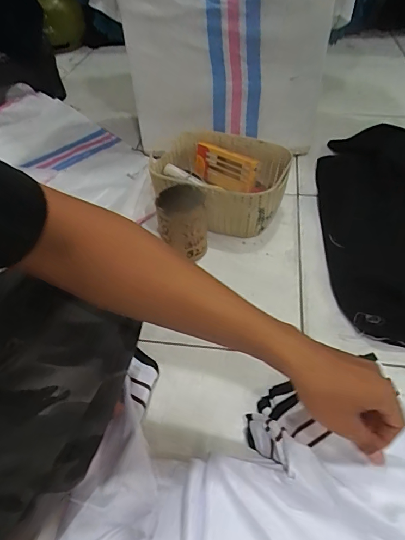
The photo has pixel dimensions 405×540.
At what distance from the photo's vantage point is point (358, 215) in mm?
1002

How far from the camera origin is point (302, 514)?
41.2 centimetres

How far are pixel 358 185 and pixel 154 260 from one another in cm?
75.0

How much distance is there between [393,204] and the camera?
3.071ft

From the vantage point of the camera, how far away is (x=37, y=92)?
3.974 ft

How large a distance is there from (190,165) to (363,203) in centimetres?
44.5

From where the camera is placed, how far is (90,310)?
1.310 feet

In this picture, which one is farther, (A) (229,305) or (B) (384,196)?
(B) (384,196)

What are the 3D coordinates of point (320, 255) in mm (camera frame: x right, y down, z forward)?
(205, -26, 687)

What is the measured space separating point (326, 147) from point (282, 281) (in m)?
0.470

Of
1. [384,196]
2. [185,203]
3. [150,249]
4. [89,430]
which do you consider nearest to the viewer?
[150,249]

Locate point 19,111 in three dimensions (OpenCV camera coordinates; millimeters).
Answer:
(-570, -495, 1237)

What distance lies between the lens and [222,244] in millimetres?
750

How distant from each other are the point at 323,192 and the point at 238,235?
37.1 centimetres

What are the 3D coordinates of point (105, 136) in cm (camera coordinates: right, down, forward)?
(-26.0, -35.6, 106.0)

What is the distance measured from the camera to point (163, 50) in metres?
0.814

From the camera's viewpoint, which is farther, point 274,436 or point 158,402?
point 158,402

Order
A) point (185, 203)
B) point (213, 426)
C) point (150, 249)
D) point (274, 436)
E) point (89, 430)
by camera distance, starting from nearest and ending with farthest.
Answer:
1. point (150, 249)
2. point (89, 430)
3. point (274, 436)
4. point (213, 426)
5. point (185, 203)

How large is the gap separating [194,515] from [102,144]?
2.949ft

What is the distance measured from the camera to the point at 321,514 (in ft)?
1.348

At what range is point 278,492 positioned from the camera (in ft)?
1.377

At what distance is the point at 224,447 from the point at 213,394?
71 mm
